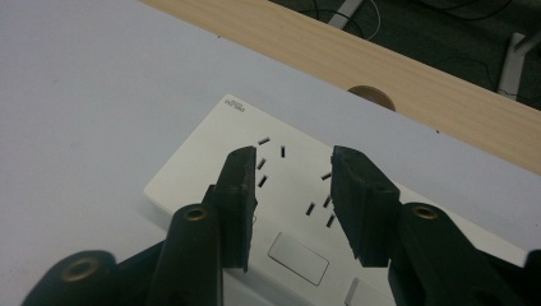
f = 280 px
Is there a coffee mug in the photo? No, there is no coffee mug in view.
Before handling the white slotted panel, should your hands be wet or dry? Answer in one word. Dry
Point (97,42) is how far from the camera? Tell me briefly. Looks like 237 mm.
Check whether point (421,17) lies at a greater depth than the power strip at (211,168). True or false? True.
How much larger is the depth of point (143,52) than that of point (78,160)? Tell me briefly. Around 49 mm deeper.
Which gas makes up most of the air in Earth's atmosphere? Nitrogen
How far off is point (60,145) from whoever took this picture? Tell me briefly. 190 mm from the camera.
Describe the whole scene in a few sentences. Two dark gripper fingers reach over a white panel with slots and rectangular buttons, which lies on a pale surface. A light wood-coloured strip runs behind it. Beyond that is a dark floor with some cables and pale supports.
